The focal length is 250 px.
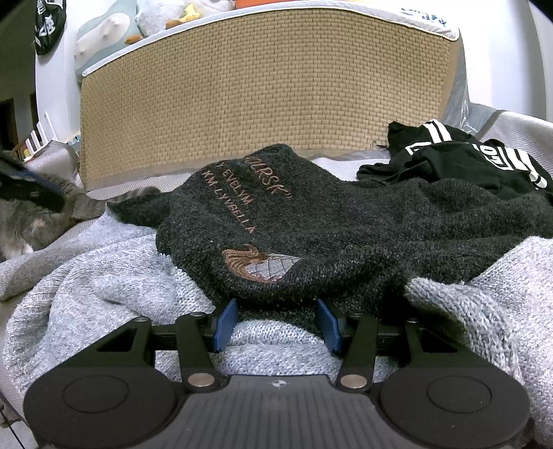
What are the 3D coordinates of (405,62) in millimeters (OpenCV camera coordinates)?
(288, -410, 414)

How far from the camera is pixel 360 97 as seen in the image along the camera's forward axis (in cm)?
47.3

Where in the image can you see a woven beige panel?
[263,86]

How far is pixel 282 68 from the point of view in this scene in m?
0.471

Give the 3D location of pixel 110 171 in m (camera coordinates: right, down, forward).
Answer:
(-0.507, -0.229, 0.649)

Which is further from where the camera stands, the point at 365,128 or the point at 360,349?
the point at 365,128

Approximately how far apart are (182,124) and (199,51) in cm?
20.1

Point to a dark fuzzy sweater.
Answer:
(328,221)

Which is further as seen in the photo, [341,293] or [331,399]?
[341,293]

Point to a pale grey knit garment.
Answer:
(103, 276)

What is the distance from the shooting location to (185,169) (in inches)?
24.00

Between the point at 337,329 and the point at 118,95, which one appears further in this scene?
the point at 118,95

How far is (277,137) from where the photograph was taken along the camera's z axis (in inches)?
21.62

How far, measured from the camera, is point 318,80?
471mm

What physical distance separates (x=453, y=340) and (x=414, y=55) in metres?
0.621

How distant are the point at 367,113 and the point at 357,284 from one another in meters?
0.501

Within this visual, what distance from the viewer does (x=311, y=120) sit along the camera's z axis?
0.517 metres

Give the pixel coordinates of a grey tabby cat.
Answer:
(31, 221)

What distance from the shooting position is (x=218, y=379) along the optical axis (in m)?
0.062

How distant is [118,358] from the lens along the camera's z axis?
0.064 metres

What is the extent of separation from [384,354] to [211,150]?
1.985 ft
